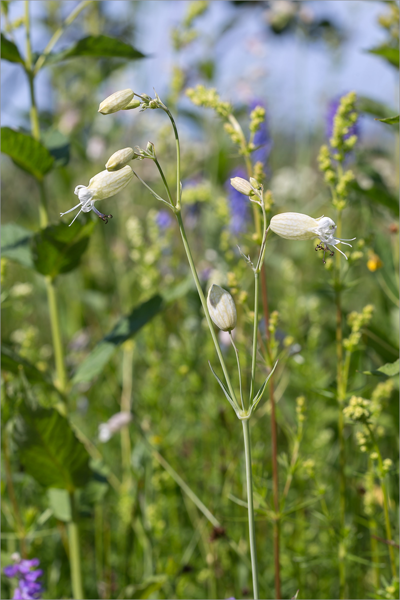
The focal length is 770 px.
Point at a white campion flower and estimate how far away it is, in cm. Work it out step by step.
Pixel: (307, 230)
Endpoints: (271, 219), (351, 244)
Size in pixels = √((351 - 271)² + (244 - 219)²) = 84 px
True size ≈ 2.7 cm
Distance = focal length × true size / size in pixels = 770 × 2.7 / 84 = 24.8 cm
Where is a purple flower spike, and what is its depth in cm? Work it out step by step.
Pixel: (261, 137)
Endpoints: (258, 100), (263, 164)
Size in pixels = √((263 - 258)² + (164 - 100)²) = 64 px
True size ≈ 4.1 cm
Distance = focal length × true size / size in pixels = 770 × 4.1 / 64 = 49.3 cm
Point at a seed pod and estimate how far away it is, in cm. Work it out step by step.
Pixel: (221, 308)
Endpoints: (213, 284), (229, 330)
Size in pixels = √((229 - 213)² + (330 - 284)²) = 49 px
True size ≈ 1.6 cm
Distance = focal length × true size / size in pixels = 770 × 1.6 / 49 = 25.1 cm
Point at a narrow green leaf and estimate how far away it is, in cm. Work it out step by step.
Pixel: (98, 50)
Endpoints: (47, 58), (141, 52)
Size in pixels = √((141 - 47)² + (58 - 52)²) = 94 px
True size ≈ 4.3 cm
Distance = focal length × true size / size in pixels = 770 × 4.3 / 94 = 35.2 cm
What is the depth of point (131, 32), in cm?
74.3
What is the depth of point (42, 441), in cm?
32.1
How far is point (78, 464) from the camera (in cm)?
33.6
